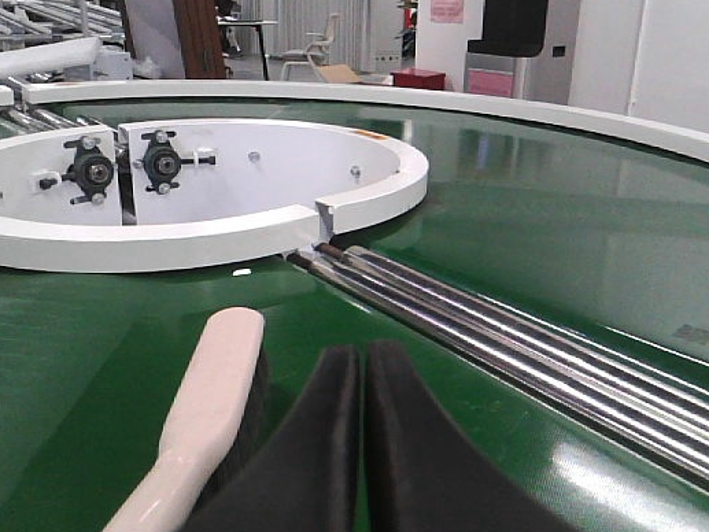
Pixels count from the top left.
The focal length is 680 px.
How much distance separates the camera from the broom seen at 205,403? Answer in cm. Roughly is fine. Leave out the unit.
35
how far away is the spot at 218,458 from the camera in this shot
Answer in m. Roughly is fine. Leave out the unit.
0.32
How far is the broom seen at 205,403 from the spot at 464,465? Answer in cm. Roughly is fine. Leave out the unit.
29
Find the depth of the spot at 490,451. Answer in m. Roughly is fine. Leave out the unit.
0.41
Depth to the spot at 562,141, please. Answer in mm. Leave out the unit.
1245
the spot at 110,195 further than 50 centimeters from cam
Yes
